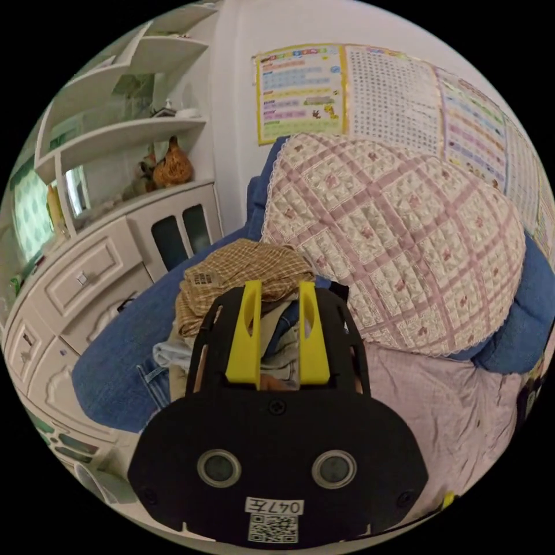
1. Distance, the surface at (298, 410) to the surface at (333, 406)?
About 1.3 centimeters.
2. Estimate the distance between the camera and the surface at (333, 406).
It's roughly 4.7 centimeters from the lens.
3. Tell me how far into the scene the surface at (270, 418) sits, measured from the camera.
About 4.4 centimeters.
